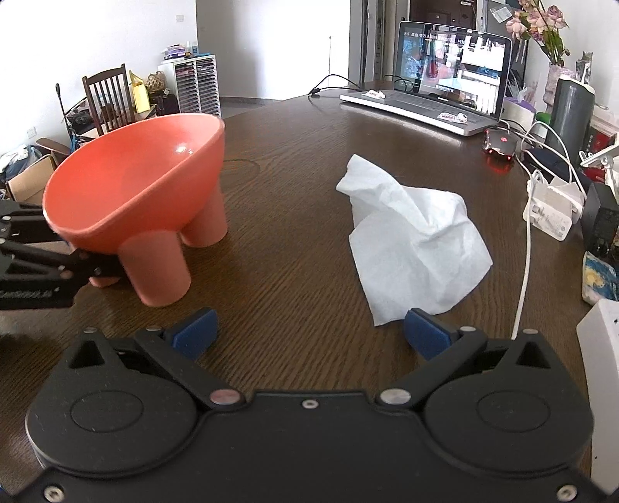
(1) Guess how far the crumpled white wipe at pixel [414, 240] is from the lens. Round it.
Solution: ~6 in
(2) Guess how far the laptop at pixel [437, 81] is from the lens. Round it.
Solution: ~24 in
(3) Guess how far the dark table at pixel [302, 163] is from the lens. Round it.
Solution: ~13 in
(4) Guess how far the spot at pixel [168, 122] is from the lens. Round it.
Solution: ~8 in
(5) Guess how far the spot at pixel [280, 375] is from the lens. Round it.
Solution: ~5 in
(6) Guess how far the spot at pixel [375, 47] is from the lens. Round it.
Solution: ~125 in
